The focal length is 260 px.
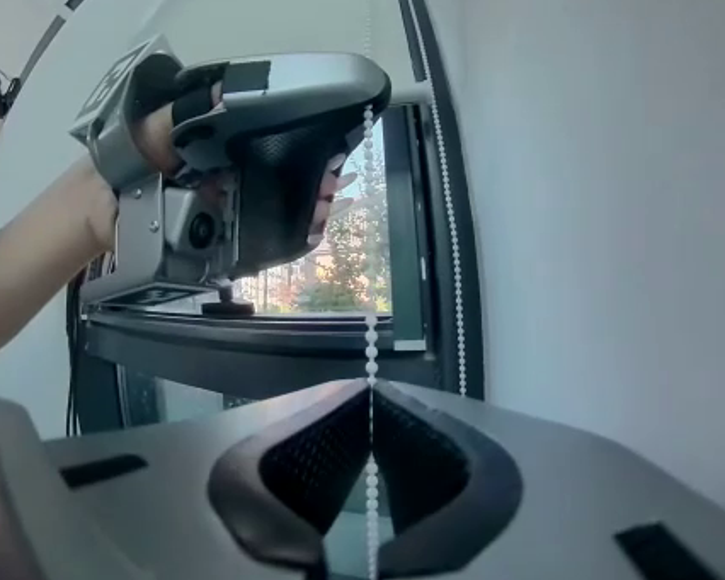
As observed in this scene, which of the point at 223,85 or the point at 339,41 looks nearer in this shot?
the point at 223,85

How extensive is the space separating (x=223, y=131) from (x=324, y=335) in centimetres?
21.7

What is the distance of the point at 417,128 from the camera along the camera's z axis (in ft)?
0.867

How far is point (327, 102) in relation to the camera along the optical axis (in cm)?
9.5

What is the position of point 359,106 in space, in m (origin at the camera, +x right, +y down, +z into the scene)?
(-0.002, -0.084, 0.100)

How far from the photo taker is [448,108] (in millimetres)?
215

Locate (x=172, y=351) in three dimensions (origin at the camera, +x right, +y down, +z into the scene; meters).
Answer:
(-0.286, 0.099, 0.344)

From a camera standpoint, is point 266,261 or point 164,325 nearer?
point 266,261

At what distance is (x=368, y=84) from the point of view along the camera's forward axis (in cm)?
9.3

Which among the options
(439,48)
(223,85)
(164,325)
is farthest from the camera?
(164,325)

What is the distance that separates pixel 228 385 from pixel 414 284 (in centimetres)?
27.4

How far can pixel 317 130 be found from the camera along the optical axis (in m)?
0.110

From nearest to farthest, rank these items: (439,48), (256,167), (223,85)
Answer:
(223,85) < (256,167) < (439,48)

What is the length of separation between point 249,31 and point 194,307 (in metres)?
0.488

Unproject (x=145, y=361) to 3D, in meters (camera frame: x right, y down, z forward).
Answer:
(-0.368, 0.131, 0.367)

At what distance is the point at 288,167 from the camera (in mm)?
121

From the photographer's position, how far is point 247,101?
8.6 cm

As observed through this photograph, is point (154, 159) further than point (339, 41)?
No

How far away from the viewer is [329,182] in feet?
0.424

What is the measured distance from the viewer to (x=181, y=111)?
90 millimetres

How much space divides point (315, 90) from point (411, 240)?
0.185 metres

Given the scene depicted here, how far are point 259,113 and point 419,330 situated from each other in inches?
8.72

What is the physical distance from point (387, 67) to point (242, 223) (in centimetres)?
24.1
